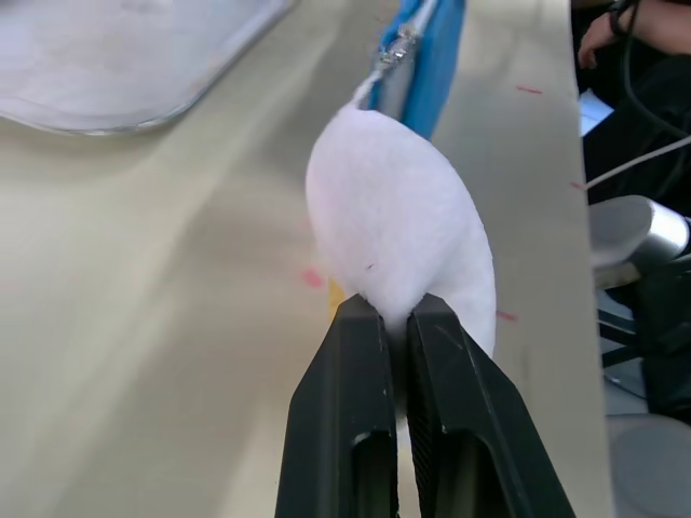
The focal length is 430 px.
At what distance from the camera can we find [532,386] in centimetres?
16.2

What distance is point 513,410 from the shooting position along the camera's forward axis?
0.062 m

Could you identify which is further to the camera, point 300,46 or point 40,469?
point 300,46

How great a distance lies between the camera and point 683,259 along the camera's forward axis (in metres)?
0.361

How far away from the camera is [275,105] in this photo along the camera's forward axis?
0.231 meters

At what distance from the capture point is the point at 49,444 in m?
0.120

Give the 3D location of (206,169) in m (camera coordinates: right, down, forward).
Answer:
(-0.064, -0.041, 0.193)

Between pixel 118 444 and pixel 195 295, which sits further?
pixel 195 295

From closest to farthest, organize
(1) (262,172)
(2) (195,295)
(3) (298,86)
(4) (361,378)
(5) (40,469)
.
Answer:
(4) (361,378) < (5) (40,469) < (2) (195,295) < (1) (262,172) < (3) (298,86)

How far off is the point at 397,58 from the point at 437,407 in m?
0.109

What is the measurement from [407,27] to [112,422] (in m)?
0.155

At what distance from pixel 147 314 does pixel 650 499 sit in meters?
0.324

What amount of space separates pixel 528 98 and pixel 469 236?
0.243 metres

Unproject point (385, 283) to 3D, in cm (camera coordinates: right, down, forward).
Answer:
(0.7, 0.5, 7.9)

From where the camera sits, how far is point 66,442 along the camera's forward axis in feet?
0.396

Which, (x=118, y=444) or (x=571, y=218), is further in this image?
(x=571, y=218)

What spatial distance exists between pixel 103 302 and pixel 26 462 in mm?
52

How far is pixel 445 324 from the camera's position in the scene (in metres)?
0.072

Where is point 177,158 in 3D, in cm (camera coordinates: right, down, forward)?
(-7.8, -4.6, 19.4)

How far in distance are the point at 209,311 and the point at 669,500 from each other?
1.008 feet

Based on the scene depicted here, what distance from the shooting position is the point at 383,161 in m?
0.088

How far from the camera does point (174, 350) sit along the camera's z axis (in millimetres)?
142

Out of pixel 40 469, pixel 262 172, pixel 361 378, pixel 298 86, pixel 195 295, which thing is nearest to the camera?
pixel 361 378
